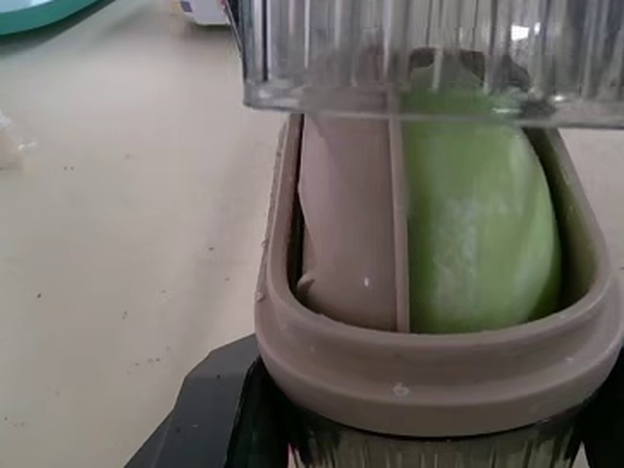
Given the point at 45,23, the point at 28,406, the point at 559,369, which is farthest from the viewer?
the point at 45,23

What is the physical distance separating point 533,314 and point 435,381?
16mm

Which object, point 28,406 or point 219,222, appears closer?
point 28,406

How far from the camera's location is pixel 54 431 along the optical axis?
157 millimetres

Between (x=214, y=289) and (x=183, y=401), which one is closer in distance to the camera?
(x=183, y=401)

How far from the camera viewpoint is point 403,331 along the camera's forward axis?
70mm

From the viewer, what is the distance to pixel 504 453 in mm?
70

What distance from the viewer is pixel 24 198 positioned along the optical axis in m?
0.245

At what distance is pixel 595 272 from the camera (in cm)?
7.3

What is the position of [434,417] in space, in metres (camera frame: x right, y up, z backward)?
(0.012, -0.018, -0.066)

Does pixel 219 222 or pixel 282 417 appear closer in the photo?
pixel 282 417

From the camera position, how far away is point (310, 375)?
0.071 meters

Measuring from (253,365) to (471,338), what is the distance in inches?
1.08

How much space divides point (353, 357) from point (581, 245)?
0.031m

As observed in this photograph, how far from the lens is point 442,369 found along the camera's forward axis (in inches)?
2.59

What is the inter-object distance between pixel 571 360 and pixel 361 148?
0.031 m

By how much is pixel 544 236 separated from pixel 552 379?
0.055 feet

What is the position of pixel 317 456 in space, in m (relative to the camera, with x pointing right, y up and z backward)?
(0.001, -0.027, -0.081)

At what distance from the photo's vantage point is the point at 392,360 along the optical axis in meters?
0.067

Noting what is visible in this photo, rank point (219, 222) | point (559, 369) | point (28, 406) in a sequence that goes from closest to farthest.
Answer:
point (559, 369), point (28, 406), point (219, 222)

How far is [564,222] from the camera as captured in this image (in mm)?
80

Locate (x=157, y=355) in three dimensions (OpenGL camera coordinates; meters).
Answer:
(-0.039, -0.031, -0.174)

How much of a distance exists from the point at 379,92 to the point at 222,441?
0.038 meters
